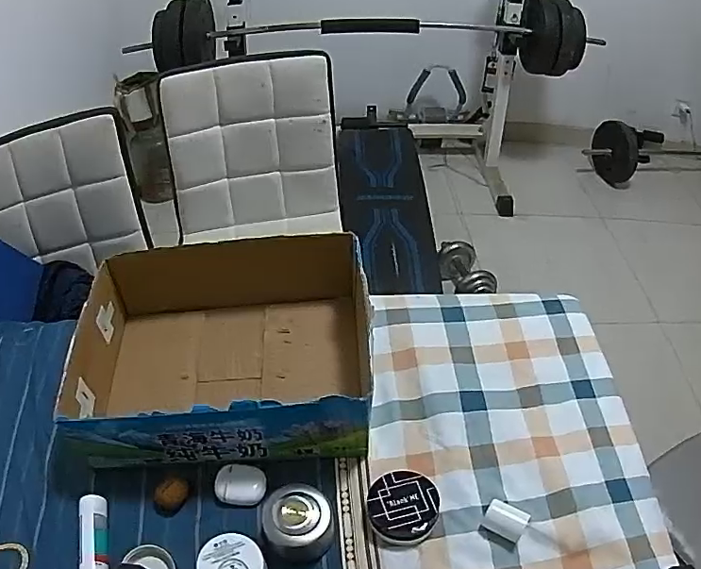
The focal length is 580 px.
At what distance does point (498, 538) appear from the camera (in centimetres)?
52.7

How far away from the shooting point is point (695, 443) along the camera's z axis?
92.6cm

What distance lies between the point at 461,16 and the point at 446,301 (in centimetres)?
174.7

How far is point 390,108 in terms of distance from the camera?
2.358 meters

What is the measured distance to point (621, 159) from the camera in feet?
7.350

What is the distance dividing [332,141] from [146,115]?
1.116m

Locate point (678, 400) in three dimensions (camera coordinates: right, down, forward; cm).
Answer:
(97.1, 31.1, 150.3)

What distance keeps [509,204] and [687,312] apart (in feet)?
2.504

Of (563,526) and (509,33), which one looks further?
(509,33)

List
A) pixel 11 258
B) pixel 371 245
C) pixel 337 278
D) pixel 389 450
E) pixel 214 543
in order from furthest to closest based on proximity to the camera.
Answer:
pixel 371 245 → pixel 11 258 → pixel 337 278 → pixel 389 450 → pixel 214 543

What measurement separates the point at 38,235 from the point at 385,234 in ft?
3.360

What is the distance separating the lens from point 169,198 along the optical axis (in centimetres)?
229.1

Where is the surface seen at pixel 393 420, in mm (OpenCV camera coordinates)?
(48, 151, 635)

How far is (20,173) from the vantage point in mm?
1096

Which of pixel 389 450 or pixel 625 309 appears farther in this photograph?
pixel 625 309

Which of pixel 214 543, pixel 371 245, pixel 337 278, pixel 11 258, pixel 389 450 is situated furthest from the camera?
pixel 371 245

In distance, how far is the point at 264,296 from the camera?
76.2cm

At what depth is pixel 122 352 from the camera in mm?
723

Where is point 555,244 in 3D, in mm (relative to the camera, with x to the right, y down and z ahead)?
(731, -161, 2016)

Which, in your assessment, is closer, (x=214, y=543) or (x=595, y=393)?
(x=214, y=543)

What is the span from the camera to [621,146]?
87.42 inches

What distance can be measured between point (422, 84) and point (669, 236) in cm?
116.7

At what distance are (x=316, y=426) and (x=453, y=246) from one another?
1339 mm
